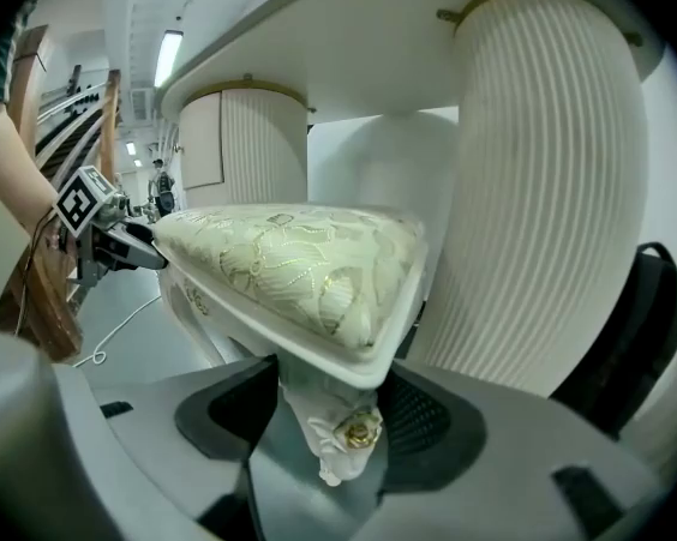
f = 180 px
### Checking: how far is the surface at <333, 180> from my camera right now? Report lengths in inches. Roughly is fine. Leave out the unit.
29

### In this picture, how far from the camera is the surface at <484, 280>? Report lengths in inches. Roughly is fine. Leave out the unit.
7

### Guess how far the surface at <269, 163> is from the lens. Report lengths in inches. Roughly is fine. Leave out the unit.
15

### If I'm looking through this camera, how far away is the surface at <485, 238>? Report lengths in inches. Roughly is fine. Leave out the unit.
7

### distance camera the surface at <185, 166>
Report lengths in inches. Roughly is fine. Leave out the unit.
13

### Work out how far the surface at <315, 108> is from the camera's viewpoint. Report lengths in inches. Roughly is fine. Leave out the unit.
19

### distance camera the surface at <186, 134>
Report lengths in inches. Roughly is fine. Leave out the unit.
12

